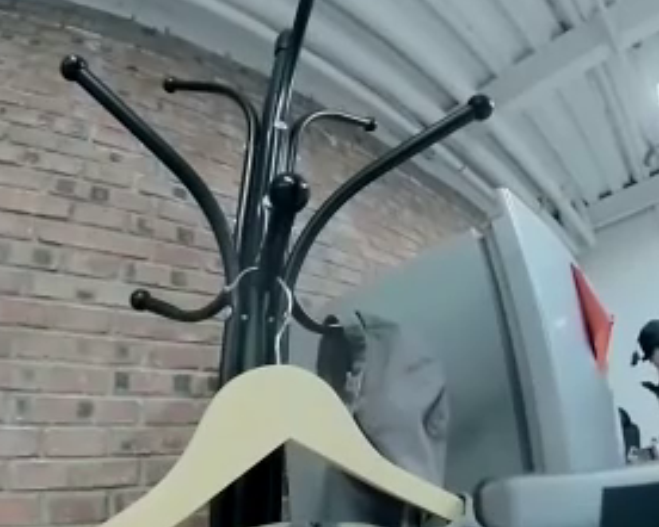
[request] Pick the nearer of point column 79, row 239 and point column 139, row 127.
A: point column 139, row 127
B: point column 79, row 239
[reply] A
[request] What's the camera's distance to point column 259, row 327?
A: 11.0in
B: 20.1in
[reply] A
[request] Which is nearest the camera out of point column 130, row 466 and point column 407, row 394?
A: point column 407, row 394
B: point column 130, row 466
[reply] A
[request] Which of point column 545, row 60 and point column 540, row 160 is at the front, depth-wise?
A: point column 545, row 60
B: point column 540, row 160
[reply] A
